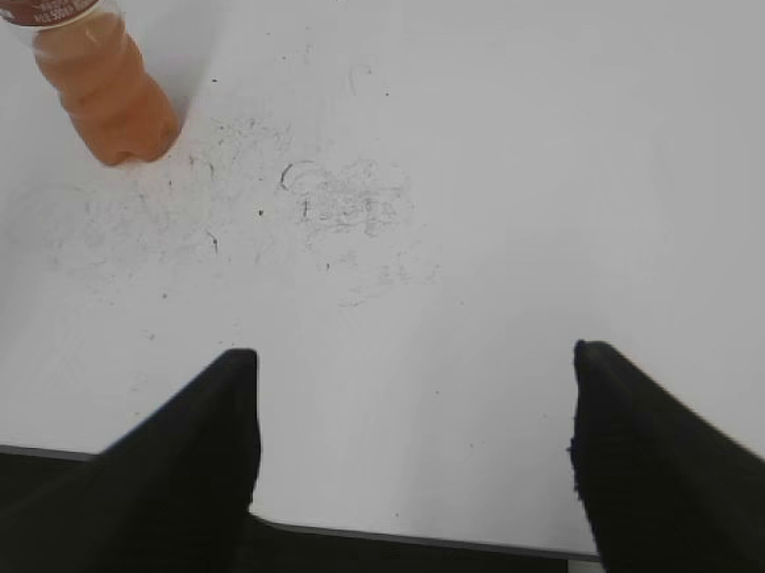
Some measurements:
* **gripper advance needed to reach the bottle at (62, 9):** 26.4 centimetres.
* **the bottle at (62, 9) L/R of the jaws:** Left.
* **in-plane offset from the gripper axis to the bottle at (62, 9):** Left by 17.8 centimetres / up by 5.2 centimetres.
